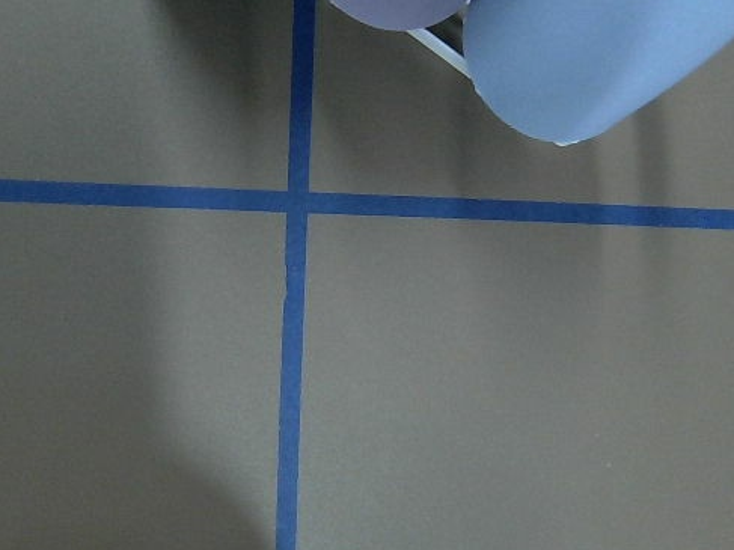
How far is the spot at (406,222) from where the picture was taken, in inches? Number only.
13.2

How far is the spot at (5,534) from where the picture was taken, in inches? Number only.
12.8

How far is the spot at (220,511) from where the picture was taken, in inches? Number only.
13.2

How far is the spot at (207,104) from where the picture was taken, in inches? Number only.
12.7

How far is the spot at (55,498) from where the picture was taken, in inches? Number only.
12.9

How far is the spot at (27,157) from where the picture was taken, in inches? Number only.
12.4

